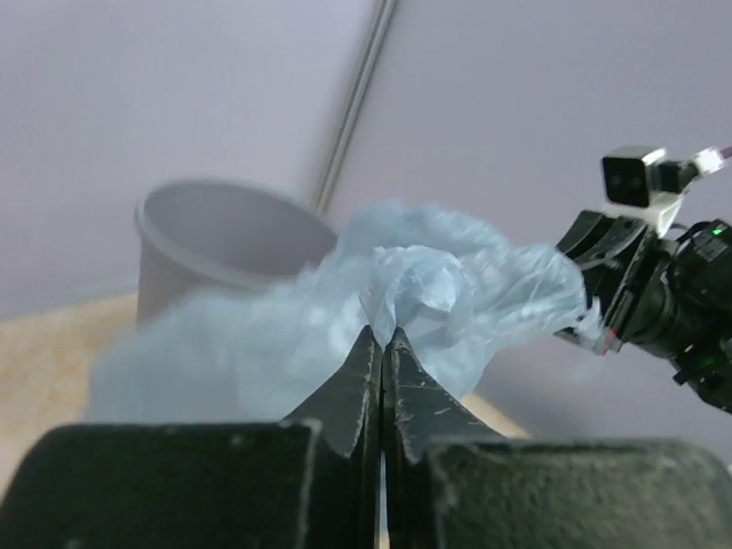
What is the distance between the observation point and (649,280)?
339 mm

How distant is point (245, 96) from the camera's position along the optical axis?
0.835m

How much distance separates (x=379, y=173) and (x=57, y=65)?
0.583 meters

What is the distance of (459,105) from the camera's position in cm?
88.6

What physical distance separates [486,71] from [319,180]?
42.4 centimetres

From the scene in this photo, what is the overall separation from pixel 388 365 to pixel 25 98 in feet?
2.224

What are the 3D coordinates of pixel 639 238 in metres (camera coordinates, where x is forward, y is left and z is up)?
(0.336, -0.191, 0.025)

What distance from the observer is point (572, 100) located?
764mm

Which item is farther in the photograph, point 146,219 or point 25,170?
point 25,170

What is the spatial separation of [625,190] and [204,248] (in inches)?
20.36

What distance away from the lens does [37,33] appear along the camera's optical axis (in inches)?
22.68

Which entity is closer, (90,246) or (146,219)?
(146,219)

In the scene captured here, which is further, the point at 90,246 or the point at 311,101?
the point at 311,101

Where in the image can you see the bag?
(429, 286)

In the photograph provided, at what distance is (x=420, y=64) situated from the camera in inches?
36.21

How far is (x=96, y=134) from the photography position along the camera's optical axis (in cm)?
68.6

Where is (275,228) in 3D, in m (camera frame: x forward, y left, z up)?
(0.695, 0.126, 0.064)

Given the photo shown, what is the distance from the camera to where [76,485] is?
3.2 cm
